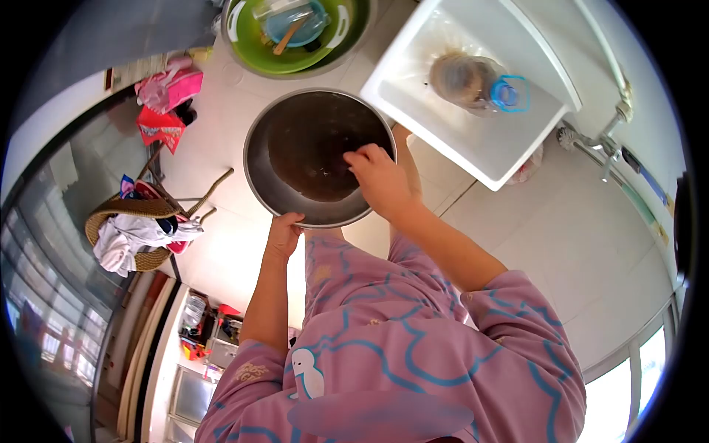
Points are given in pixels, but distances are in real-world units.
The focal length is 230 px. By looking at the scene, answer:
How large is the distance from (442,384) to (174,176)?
1447 mm

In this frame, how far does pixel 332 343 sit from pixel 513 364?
0.187m

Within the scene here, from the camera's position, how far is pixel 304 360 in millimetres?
193

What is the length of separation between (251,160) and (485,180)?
589mm

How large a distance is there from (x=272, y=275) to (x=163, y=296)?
2480mm

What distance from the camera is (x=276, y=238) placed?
0.442m

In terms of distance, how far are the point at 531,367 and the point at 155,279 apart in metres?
3.302

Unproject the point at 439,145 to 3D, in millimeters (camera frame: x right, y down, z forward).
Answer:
(227, -202, 487)

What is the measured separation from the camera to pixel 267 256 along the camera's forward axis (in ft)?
1.441

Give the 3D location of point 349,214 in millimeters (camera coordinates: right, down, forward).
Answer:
(10, -33, 501)

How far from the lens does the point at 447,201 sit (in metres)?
1.172

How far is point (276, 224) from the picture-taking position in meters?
0.448

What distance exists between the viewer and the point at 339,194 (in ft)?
1.632

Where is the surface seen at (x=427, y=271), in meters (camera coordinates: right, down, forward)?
(0.192, 0.098, 0.497)

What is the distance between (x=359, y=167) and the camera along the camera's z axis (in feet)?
1.157

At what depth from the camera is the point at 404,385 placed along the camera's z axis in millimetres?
153

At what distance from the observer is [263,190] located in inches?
17.18

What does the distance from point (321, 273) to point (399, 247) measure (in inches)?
8.24
